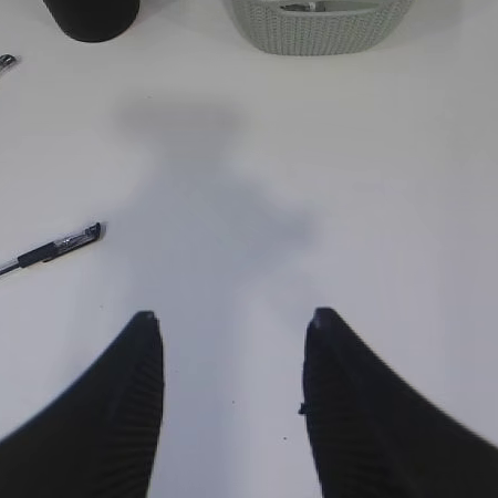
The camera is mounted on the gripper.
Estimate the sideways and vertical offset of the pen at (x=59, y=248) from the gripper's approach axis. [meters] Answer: You'd move 0.128 m to the left and 0.130 m down.
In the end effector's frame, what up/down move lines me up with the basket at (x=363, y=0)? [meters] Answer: Go 0.050 m up.
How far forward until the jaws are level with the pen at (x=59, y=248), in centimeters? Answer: About 28.2 cm, forward only.
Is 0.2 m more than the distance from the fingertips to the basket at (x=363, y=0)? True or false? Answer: False
